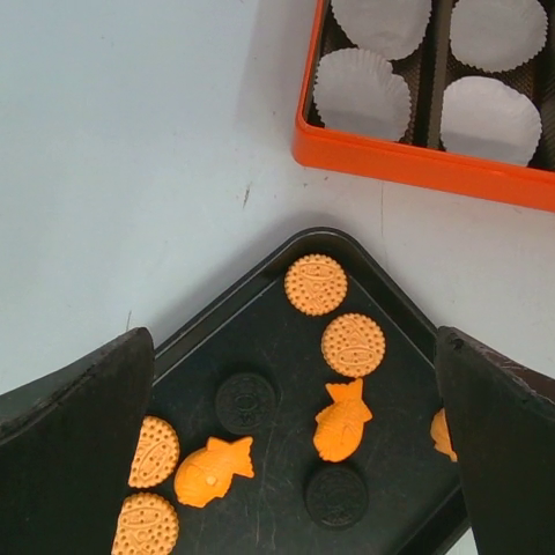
In the camera image, does the round orange cookie at 352,334 fail to be on the gripper's right?
Answer:
no
On a round trip from its current spot to the round orange cookie at 352,334 and back, does the gripper's outbound leg head left in the camera view?
Answer:
no
